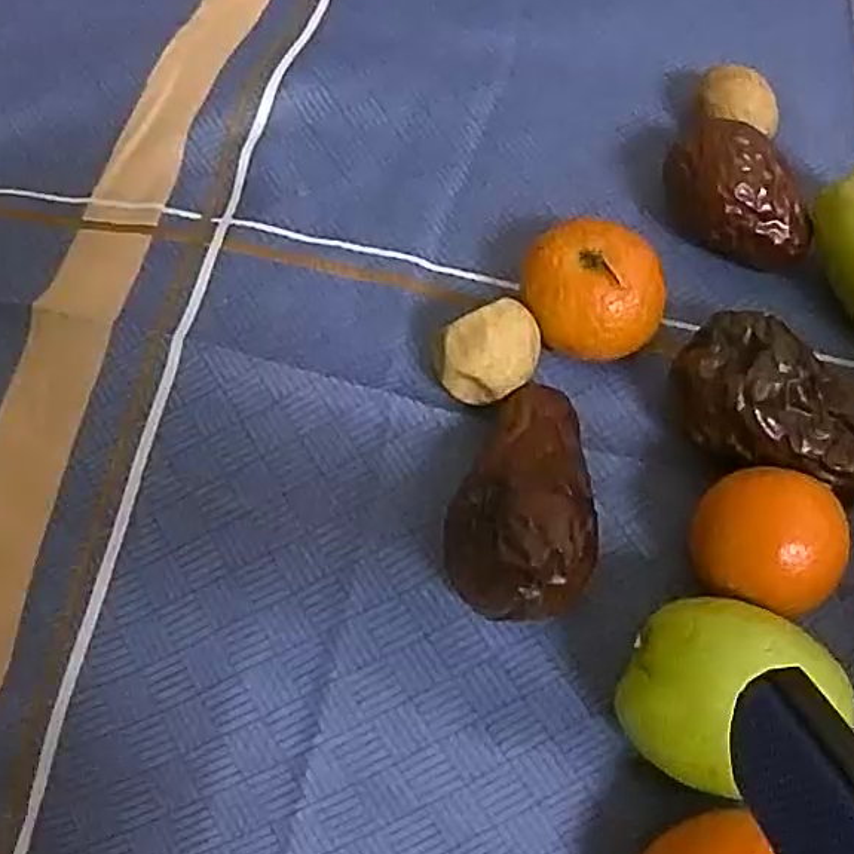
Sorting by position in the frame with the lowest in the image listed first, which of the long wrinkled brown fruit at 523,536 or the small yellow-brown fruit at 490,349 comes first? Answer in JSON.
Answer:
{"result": "the long wrinkled brown fruit"}
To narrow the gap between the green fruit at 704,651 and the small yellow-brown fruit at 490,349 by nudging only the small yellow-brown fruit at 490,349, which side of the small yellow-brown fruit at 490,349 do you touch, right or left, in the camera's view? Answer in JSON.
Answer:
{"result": "left"}
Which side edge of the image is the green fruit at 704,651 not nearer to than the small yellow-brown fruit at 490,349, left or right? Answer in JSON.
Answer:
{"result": "left"}
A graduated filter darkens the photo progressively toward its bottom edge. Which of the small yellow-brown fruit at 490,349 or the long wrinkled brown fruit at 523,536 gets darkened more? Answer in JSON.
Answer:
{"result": "the long wrinkled brown fruit"}
